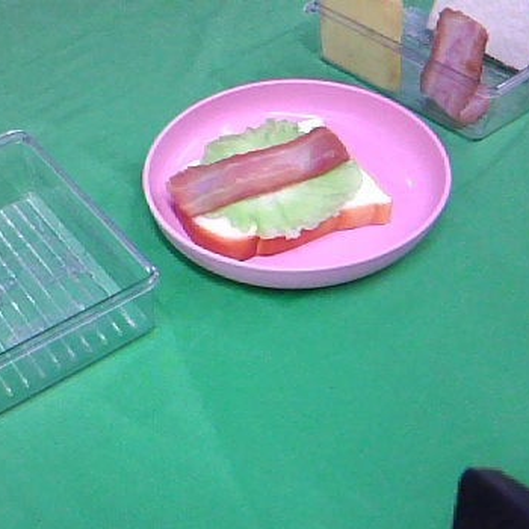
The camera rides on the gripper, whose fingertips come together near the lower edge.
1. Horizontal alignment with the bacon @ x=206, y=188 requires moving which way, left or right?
Right.
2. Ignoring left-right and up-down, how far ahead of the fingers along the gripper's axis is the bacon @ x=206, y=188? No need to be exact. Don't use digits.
Forty-one centimetres.
